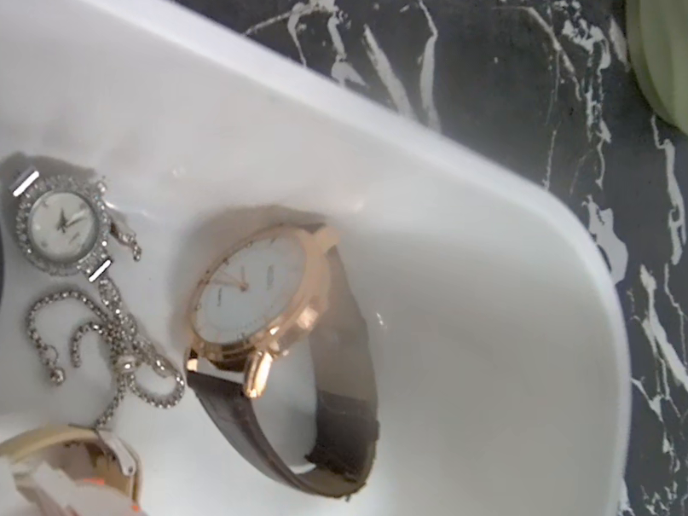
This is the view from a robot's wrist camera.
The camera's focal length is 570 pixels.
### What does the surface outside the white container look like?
It is a dark grey, marble-like surface with white veins.

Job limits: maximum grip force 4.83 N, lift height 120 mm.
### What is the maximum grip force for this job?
4.83 N

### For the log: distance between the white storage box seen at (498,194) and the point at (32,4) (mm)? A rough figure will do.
97

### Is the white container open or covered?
It is open, with its contents visible from above.

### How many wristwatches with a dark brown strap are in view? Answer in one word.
One

